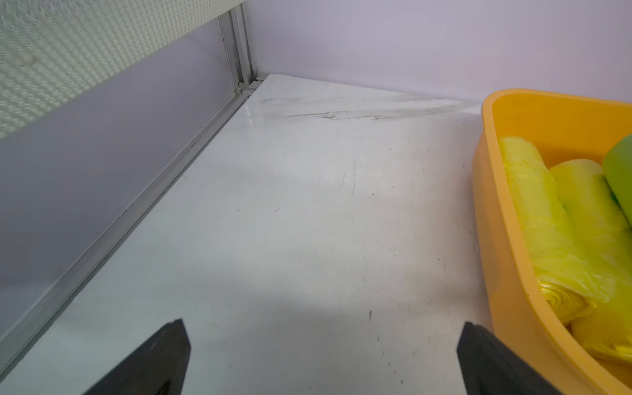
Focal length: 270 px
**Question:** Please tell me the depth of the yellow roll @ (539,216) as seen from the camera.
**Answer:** 6.5 inches

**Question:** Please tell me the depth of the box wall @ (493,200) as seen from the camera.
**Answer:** 6.6 inches

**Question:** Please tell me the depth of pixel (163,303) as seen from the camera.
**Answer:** 7.9 inches

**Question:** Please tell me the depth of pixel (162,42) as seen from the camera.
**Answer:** 5.9 inches

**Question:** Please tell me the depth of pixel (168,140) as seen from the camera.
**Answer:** 12.3 inches

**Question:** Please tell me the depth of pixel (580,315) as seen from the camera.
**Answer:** 5.7 inches

